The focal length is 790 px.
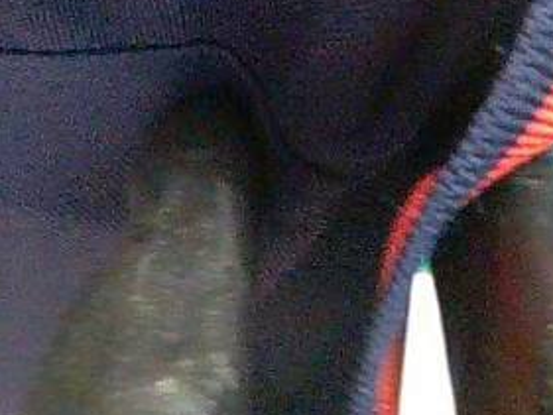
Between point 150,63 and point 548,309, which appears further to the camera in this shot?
point 150,63

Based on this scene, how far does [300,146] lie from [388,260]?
2.0 centimetres

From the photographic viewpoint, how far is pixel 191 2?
8.2cm

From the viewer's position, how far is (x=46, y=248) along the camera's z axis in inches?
4.67

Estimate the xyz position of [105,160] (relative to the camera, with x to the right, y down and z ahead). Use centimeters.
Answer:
(-2.2, -0.6, 10.1)

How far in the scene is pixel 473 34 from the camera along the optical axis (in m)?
0.07

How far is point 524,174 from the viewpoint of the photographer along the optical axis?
2.72 inches

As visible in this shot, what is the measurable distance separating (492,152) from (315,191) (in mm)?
32

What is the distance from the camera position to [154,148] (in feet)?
0.27

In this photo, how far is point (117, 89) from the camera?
92mm

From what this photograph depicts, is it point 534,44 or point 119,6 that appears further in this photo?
point 119,6

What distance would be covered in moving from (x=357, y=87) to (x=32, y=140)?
1.73 inches

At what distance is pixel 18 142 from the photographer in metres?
0.10

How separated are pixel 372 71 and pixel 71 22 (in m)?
0.03

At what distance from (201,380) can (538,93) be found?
33mm

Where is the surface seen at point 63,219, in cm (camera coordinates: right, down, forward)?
(-3.0, 0.2, 11.2)

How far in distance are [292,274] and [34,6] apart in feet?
0.14

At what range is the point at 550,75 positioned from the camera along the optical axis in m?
0.06

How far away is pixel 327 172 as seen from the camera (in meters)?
0.09

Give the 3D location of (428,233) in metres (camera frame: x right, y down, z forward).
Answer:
(0.013, 0.002, 0.069)
